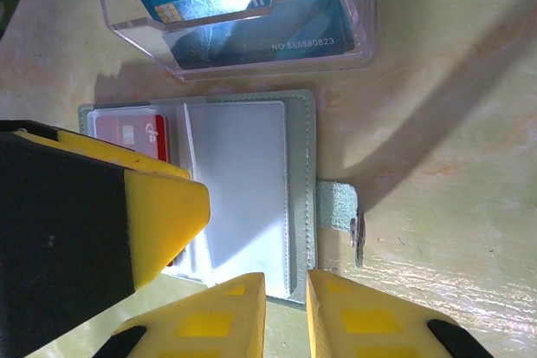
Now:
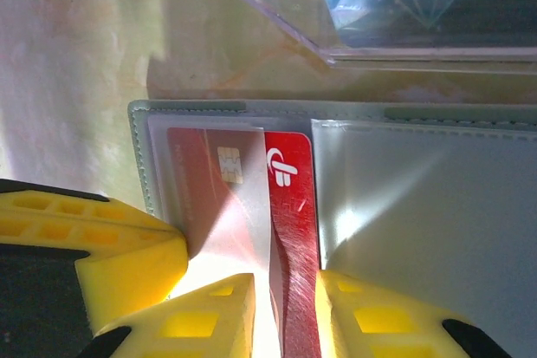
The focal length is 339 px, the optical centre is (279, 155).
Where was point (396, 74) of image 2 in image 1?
[208, 83]
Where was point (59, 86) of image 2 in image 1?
[22, 111]
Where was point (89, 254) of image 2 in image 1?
moved
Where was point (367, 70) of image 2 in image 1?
[198, 82]
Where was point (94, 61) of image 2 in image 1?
[54, 91]
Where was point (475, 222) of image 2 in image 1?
[238, 138]
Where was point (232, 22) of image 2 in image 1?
[140, 64]
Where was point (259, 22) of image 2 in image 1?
[153, 64]
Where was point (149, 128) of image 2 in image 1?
[90, 127]
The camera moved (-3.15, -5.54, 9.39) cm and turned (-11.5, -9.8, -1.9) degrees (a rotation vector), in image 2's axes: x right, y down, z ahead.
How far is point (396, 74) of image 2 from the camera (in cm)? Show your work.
Match in image 1: (208, 83)
Lens distortion: small
With the camera's turn undone = (208, 83) rotated by (11.5, 9.8, 1.9) degrees = (268, 8)
Disparity in x = 268 − 396 = -128 px
Pixels from centre = 268 − 279 = -11 px
Depth = (focal length × move right − pixels from centre × move ahead) ÷ disparity = (339 × (-3.15) − (-11) × 9.39) ÷ (-128) = (-1067.85 − (-103.29)) ÷ (-128) = -964.56 ÷ (-128) = 7.5 cm
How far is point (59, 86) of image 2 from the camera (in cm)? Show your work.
Match in image 1: (22, 111)
Lens distortion: small
With the camera's turn undone = (22, 111) rotated by (11.5, 9.8, 1.9) degrees = (97, 40)
Disparity in y = 40 − 86 = -46 px
Pixels from centre = 40 − 155 = -115 px
Depth = (focal length × move down − pixels from centre × move ahead) ÷ disparity = (339 × (-5.54) − (-115) × 9.39) ÷ (-46) = (-1878.06 − (-1079.85)) ÷ (-46) = -798.21 ÷ (-46) = 17.4 cm
